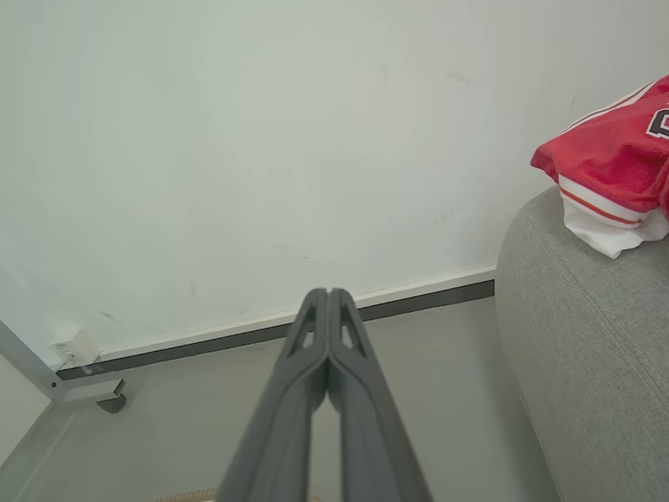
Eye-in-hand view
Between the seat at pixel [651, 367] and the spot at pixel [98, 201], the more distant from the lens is the spot at pixel [98, 201].
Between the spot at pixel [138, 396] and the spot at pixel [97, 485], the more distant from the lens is the spot at pixel [138, 396].
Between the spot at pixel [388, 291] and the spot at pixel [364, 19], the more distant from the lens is the spot at pixel [388, 291].
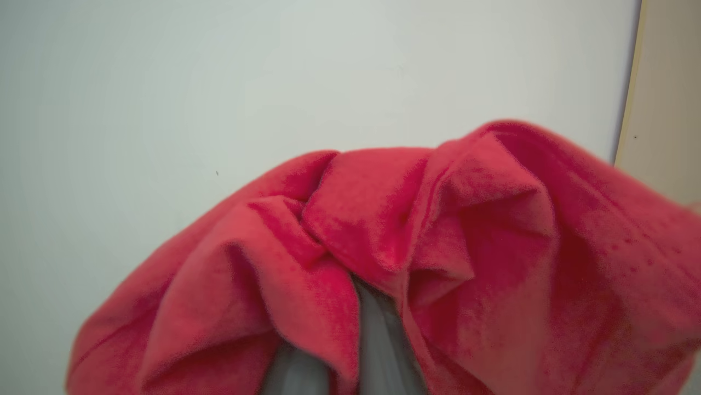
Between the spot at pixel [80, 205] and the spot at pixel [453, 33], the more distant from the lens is the spot at pixel [453, 33].
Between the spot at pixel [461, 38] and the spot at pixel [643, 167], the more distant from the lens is the spot at pixel [643, 167].
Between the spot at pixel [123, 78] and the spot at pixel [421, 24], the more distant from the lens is the spot at pixel [421, 24].
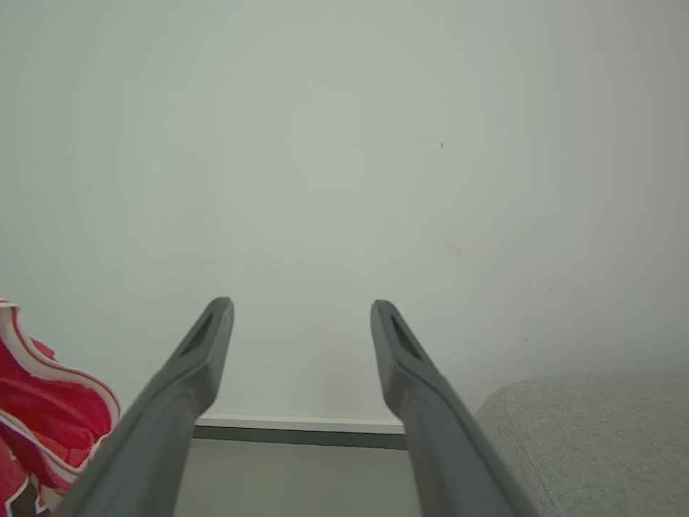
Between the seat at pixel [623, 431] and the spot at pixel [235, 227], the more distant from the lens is the spot at pixel [235, 227].
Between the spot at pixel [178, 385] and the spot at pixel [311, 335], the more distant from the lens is the spot at pixel [311, 335].
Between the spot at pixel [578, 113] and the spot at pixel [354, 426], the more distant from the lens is the spot at pixel [354, 426].
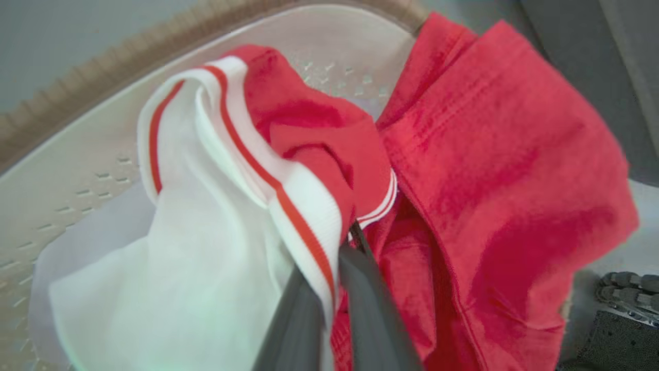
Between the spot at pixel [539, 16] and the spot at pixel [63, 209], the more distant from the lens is the spot at pixel [539, 16].
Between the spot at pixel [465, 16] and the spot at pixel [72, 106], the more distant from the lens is the spot at pixel [465, 16].
